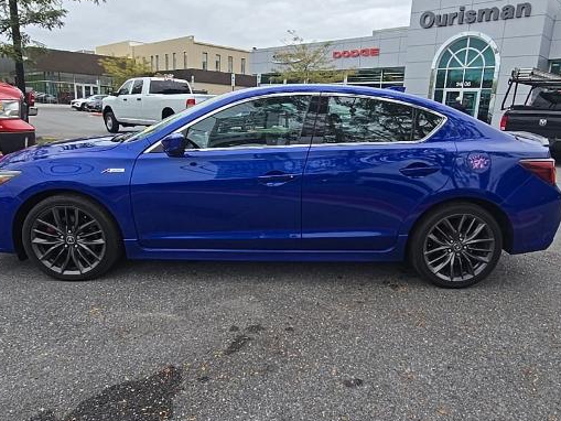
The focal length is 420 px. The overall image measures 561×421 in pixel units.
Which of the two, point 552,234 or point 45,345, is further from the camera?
point 552,234

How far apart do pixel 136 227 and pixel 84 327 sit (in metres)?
0.83

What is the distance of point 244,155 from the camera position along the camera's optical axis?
10.6 ft

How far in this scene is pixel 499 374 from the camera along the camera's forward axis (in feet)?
7.89

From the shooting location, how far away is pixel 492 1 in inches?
805

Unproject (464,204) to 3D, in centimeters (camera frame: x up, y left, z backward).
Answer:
(5, -145, -333)

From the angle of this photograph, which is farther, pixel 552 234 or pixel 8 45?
pixel 8 45

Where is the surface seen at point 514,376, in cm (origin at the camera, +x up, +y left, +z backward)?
(-94, -132, -239)

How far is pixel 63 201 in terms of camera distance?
10.7 ft

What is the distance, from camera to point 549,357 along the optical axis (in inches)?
101

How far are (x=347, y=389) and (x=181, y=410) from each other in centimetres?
86

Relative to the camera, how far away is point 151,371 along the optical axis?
2.38 meters

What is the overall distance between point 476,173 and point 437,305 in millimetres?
1056

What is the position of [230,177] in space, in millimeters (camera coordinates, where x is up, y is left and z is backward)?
(247, 375, -3197)

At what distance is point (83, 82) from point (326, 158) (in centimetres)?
5731

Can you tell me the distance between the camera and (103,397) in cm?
218

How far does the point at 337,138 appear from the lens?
10.8 ft

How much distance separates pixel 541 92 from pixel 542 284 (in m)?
10.1

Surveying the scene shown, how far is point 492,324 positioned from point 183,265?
98.6 inches

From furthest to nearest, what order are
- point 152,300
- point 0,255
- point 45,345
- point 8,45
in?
point 8,45, point 0,255, point 152,300, point 45,345

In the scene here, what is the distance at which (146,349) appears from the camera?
2.58 metres

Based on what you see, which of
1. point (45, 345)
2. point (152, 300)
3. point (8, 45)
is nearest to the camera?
point (45, 345)

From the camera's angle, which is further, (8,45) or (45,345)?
(8,45)
